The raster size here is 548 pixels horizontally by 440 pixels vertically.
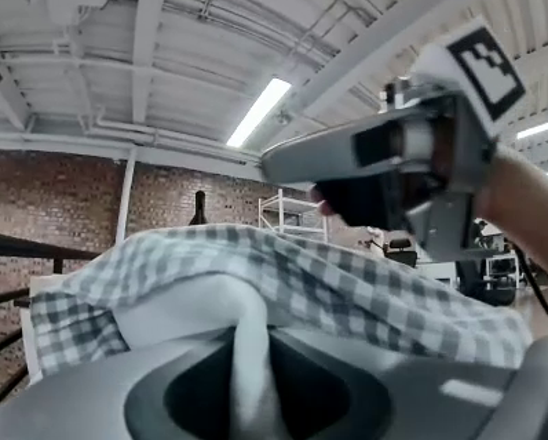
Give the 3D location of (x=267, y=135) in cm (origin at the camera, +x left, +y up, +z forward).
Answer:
(7.3, 123.3, 293.9)

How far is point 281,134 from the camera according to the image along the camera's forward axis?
2.728 metres

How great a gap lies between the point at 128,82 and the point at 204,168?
163.4 cm

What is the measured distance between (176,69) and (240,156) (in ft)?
5.145

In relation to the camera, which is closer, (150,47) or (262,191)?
(150,47)

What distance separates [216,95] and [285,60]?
37.75 inches

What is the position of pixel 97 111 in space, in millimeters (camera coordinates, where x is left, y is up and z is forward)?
(2233, 1447, 1936)

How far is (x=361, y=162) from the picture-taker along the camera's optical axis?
0.391ft

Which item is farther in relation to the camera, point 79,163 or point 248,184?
point 248,184

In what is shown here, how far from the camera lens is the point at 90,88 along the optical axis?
66.05 inches

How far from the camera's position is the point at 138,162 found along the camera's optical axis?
2.579m

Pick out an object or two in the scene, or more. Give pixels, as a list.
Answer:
- white stuffed pillow [178, 312]

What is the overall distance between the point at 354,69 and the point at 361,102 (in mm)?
951

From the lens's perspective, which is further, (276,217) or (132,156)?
(276,217)

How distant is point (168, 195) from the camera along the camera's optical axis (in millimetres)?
2751

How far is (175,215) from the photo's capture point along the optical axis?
2.758m

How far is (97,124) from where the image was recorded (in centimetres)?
201.0

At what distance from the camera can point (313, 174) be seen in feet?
0.426
